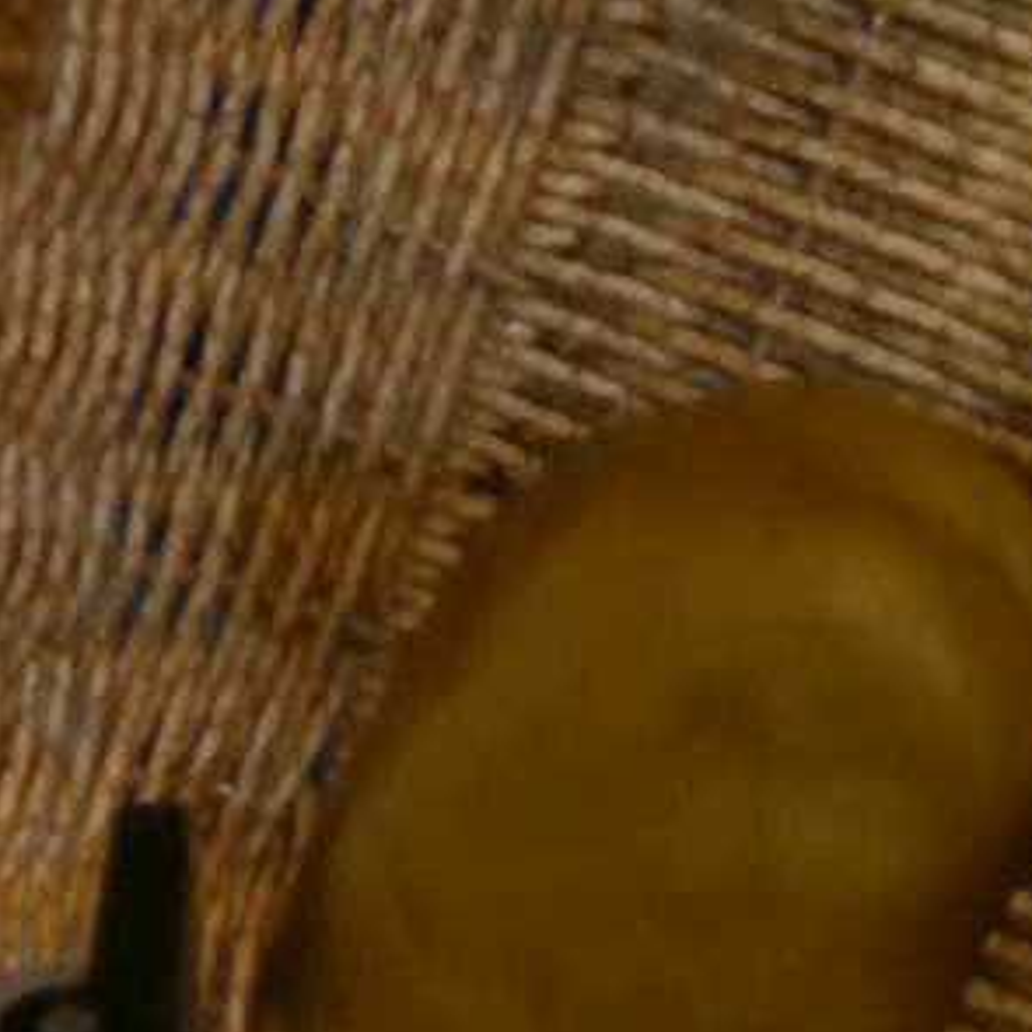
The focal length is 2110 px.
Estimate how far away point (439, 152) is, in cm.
21.8
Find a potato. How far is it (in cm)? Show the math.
Location: (715, 771)
Endpoints: (409, 658), (980, 941)
Size in the image = sqrt((980 - 409)**2 + (941 - 658)**2) = 637 px
True size ~ 5.2 cm
Distance = focal length * true size / size in the image = 2110 * 5.2 / 637 = 17.2 cm
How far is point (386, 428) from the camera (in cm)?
22.3
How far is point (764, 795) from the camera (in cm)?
17.0
